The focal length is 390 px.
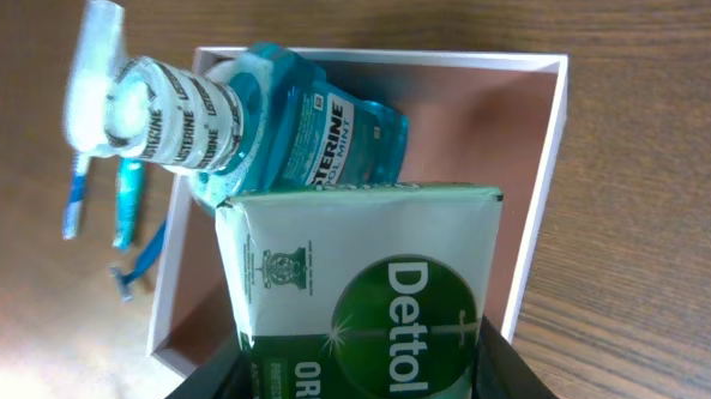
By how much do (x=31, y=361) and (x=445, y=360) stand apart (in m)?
0.623

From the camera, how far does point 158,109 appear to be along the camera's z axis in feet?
0.378

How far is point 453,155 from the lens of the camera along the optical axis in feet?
0.801

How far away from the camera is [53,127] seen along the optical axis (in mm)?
483

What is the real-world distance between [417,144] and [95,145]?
0.180 metres

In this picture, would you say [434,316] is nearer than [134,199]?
Yes

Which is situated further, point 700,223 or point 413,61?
point 413,61

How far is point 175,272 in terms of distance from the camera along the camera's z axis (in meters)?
0.242

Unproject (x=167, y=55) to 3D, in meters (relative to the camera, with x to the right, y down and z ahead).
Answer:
(-0.190, -0.145, 0.382)

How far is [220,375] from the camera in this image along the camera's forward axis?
64 millimetres

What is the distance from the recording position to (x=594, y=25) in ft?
0.698

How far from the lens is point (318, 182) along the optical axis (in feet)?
0.615

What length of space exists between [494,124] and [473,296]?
18.6 centimetres

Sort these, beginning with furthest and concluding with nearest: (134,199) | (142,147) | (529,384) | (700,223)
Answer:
(134,199) > (700,223) > (142,147) > (529,384)

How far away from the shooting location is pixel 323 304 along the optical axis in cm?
6.7

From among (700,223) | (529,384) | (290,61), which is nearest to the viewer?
(529,384)

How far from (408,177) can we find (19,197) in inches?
22.14

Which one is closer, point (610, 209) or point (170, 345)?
point (610, 209)

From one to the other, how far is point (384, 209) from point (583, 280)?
0.632 feet

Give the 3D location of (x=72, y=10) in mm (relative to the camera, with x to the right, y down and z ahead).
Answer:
(-360, -241, 474)

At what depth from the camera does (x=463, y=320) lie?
69 millimetres

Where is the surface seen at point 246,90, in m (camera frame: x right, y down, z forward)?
(-0.041, -0.041, 0.145)

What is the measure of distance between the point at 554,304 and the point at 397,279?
187 millimetres
